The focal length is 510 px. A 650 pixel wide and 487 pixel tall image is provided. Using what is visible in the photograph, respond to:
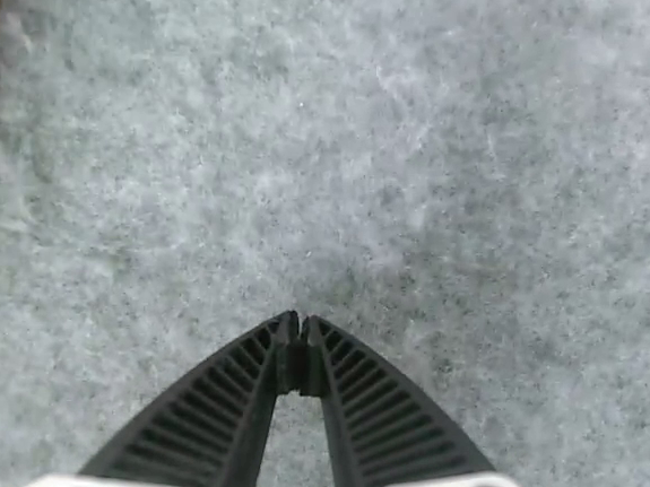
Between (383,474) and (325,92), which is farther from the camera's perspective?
(325,92)

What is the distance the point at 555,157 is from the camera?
172 millimetres

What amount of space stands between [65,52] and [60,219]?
51 millimetres

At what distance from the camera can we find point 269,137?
16.0cm

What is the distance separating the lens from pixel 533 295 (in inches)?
6.58

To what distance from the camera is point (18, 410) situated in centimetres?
14.5

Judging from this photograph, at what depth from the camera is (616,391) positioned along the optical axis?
16.8 centimetres

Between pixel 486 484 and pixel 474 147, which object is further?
pixel 474 147

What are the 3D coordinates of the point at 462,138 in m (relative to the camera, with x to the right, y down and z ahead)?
(0.045, -0.034, 0.168)

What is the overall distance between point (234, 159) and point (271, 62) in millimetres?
34

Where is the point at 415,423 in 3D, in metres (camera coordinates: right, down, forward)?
(0.016, 0.032, 0.091)

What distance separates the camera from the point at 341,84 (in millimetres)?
164

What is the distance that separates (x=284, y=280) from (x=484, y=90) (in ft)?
0.297

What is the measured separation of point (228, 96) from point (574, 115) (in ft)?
0.376

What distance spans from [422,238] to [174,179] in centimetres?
7.9

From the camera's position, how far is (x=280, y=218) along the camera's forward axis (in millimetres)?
159

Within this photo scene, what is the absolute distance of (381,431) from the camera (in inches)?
3.54

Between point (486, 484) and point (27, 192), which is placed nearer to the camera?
point (486, 484)

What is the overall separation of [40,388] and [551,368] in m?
0.155

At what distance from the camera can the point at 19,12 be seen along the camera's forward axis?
6.05 inches

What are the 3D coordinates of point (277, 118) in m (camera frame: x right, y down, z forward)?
(-0.015, -0.040, 0.161)
